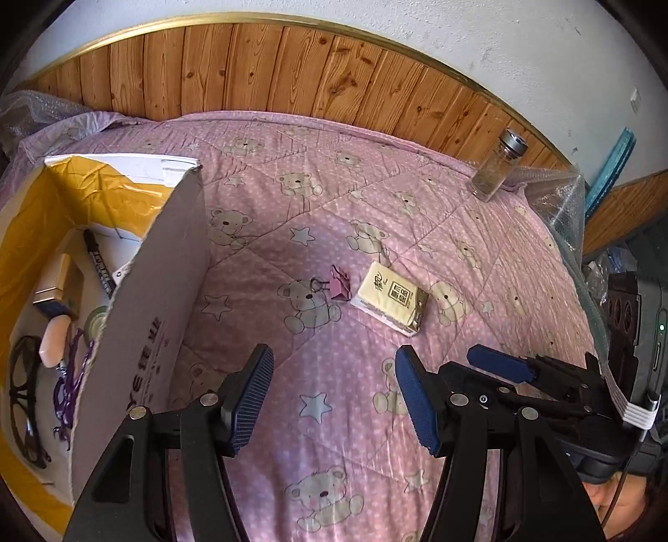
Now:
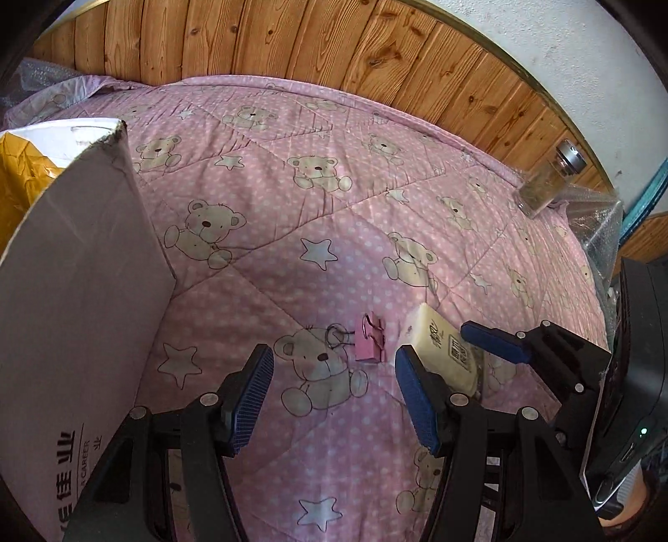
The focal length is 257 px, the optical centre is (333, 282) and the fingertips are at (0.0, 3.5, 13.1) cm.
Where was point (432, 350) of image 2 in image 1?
[374, 292]
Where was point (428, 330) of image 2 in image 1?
[373, 279]
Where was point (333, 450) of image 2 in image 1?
[321, 356]
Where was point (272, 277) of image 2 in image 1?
[272, 252]
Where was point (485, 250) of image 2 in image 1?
[433, 228]
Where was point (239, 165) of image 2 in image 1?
[242, 183]
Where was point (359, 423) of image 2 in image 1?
[337, 338]
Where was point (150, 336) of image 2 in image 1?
[195, 293]
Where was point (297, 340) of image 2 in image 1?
[292, 287]
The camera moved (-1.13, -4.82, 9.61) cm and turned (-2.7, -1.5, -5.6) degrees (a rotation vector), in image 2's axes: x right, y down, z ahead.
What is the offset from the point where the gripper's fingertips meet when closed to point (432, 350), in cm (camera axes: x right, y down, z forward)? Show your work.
Match in image 1: (374, 292)
Lens distortion: too large to triangulate
Estimated depth ≈ 15.7 cm
Right of the camera ≈ 6.6 cm
Down from the camera ≈ 4.5 cm
Offset = (right, down, depth) - fingertips = (6.6, 4.5, 15.7) - (0.0, 3.5, 13.1) = (6.6, 1.0, 2.6) cm
Between the fingers? no
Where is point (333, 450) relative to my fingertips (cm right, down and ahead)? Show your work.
Match in image 1: (321, 356)
Lens distortion: too large to triangulate
Estimated depth ≈ 13.5 cm
Right of the camera ≈ 0.0 cm
Down from the camera ≈ 10.4 cm
Offset = (right, down, depth) - fingertips = (0.0, 10.4, 13.5) - (0.0, 3.5, 13.1) = (0.0, 6.9, 0.4) cm
Between the fingers? no
